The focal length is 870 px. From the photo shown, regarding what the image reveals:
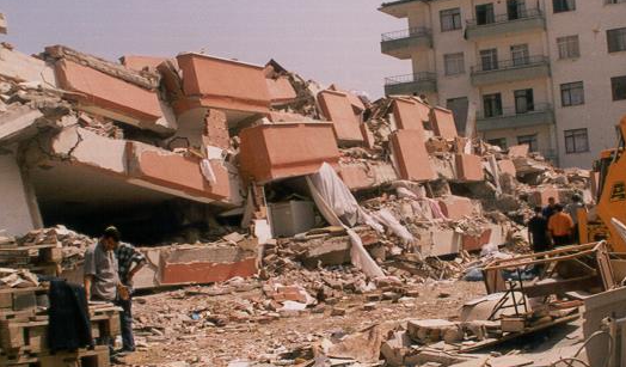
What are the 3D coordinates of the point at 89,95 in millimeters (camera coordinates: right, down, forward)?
(-3925, -1544, 15606)

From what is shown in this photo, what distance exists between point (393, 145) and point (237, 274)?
911cm

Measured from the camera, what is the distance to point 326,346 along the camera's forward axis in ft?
34.6

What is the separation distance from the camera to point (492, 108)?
4824 cm

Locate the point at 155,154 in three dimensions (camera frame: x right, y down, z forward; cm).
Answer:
(-280, -50, 1574)

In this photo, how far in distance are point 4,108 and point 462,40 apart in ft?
124

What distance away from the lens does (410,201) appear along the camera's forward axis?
22.9 metres

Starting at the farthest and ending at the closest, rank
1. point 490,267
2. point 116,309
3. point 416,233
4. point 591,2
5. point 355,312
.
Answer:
1. point 591,2
2. point 416,233
3. point 355,312
4. point 490,267
5. point 116,309

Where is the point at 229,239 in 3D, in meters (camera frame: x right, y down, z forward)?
(-1.60, 1.09, 16.85)

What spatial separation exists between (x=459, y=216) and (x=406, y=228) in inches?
181

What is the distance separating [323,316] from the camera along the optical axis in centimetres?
1379

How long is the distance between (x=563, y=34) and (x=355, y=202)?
100 ft

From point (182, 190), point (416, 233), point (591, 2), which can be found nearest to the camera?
point (182, 190)

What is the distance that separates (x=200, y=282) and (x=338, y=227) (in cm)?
384

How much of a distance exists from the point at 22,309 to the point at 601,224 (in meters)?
9.18

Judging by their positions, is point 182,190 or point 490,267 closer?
point 490,267

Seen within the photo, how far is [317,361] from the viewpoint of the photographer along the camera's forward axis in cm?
980

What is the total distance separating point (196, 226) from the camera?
17823mm

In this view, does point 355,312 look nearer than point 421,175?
Yes

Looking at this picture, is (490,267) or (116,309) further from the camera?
(490,267)

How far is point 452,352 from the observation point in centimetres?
926

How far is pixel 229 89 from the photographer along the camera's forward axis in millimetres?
18724

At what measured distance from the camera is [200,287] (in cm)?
1553
